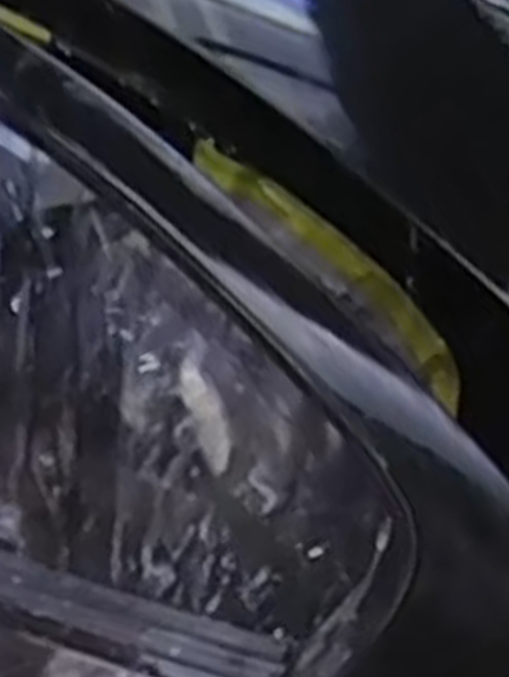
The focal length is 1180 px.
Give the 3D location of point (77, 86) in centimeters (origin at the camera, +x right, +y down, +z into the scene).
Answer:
(-9.1, -12.9, 61.5)

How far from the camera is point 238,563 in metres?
0.639

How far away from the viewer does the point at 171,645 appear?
25.76 inches

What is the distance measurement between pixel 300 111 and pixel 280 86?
26 mm

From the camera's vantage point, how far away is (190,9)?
72.6cm

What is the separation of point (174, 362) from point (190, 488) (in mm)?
70

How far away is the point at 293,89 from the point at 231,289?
16.1cm

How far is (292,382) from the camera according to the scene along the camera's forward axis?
601 millimetres

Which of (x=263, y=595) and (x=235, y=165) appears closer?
(x=263, y=595)

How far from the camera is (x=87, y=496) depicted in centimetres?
66.5

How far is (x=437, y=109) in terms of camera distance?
0.762m

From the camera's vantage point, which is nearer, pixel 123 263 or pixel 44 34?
pixel 123 263

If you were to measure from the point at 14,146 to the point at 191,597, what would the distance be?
0.266 meters

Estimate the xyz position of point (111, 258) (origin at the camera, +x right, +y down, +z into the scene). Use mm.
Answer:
(-76, -42, 631)

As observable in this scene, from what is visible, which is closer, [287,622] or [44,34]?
[287,622]

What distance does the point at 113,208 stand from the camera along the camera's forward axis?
0.623 meters

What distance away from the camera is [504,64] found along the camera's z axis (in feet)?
2.220

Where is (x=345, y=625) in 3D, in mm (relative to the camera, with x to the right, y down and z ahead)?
(48, 150, 611)

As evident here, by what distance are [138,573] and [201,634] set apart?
0.050 m

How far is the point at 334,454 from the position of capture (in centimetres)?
60.0

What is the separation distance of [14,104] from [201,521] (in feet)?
0.801
